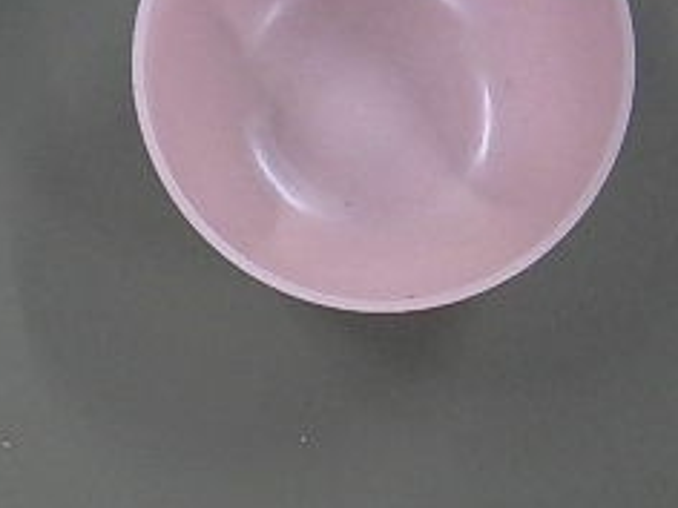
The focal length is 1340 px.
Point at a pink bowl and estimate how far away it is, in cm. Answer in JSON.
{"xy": [383, 61], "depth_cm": 41.0}
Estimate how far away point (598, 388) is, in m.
0.409
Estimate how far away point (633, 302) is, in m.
0.410
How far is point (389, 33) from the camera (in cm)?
40.9
